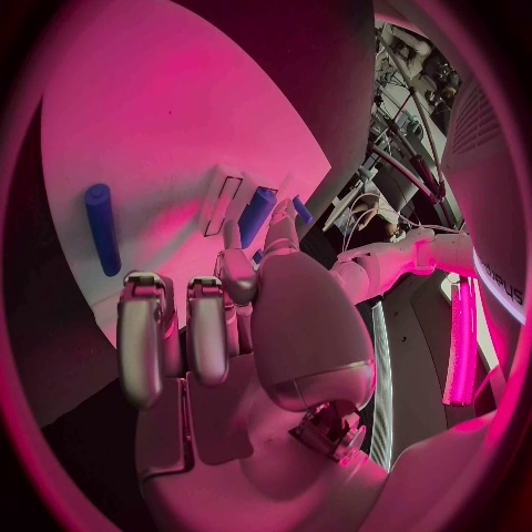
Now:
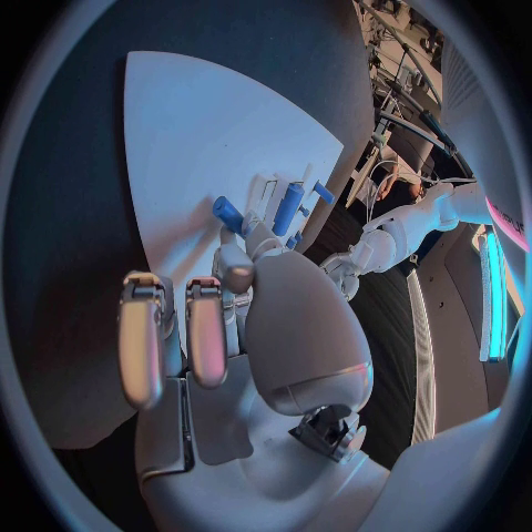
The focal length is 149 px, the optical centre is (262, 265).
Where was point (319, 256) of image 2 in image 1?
hidden
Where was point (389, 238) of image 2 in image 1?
[363, 272]
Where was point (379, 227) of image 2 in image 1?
[354, 259]
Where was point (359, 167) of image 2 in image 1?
[341, 196]
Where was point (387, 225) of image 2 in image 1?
[362, 259]
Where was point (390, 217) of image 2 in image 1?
[367, 252]
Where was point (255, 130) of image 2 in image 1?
[221, 105]
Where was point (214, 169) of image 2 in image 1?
[155, 143]
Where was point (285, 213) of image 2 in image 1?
[252, 222]
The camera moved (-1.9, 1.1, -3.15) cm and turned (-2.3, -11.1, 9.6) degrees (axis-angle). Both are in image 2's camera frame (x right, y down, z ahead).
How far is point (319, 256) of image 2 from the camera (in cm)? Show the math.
Match in image 1: hidden, so can't triangulate
Depth by eye ≈ 138.3 cm
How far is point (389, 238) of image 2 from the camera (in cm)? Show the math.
Match in image 1: (363, 272)
Lens distortion: too large to triangulate
Depth by eye ≈ 28.0 cm
